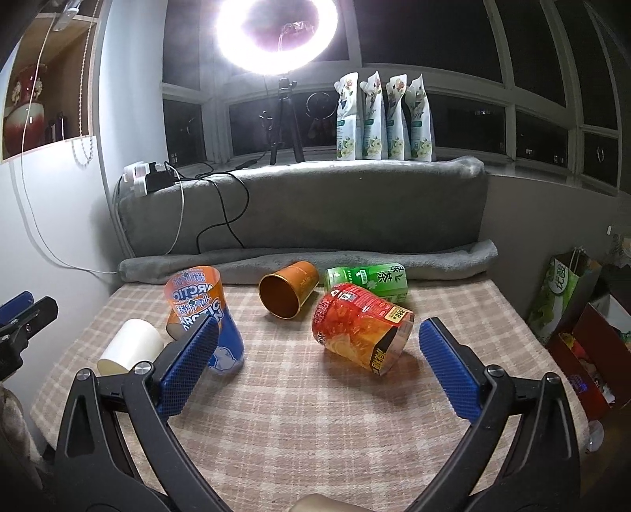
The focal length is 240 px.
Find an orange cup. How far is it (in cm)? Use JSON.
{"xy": [294, 281], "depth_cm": 34.2}
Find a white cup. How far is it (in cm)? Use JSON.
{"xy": [137, 342], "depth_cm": 22.1}
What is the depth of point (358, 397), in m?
0.223
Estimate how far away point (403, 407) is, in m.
0.202
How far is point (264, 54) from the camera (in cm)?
39.4
